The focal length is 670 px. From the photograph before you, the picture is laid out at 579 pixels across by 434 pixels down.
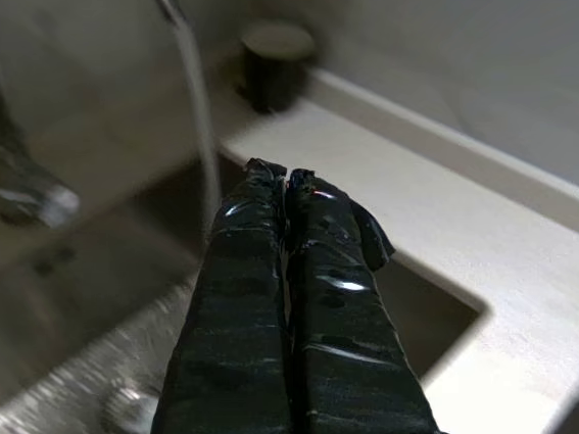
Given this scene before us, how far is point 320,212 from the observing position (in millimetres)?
120

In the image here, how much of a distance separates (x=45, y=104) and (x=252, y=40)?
0.27m

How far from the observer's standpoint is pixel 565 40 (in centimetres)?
69.7

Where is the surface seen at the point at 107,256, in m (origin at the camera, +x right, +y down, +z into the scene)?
(-0.222, 0.049, 0.789)

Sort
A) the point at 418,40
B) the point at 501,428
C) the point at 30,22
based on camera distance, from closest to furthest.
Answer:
the point at 501,428 < the point at 30,22 < the point at 418,40

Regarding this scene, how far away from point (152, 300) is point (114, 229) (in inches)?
6.12

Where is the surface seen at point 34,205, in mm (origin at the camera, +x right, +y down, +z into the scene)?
(-255, -11, 641)

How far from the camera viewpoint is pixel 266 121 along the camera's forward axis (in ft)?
2.90

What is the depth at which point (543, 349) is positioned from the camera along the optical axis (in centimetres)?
64.1

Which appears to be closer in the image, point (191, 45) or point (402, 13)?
point (191, 45)

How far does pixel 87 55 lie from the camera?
768 millimetres

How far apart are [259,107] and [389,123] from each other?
16.9cm

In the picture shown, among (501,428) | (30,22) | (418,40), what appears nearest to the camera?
(501,428)

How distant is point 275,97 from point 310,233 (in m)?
0.77

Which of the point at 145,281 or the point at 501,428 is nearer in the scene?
the point at 501,428

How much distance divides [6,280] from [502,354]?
502mm

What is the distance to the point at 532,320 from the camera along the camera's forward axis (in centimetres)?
66.6

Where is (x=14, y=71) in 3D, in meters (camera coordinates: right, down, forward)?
(-0.298, -0.157, 0.699)

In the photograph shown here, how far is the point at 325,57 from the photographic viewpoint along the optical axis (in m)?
0.90

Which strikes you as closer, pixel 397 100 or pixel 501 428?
pixel 501 428

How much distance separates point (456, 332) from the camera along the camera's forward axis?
714 millimetres

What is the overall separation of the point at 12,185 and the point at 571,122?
1.892ft

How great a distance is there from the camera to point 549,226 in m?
0.77
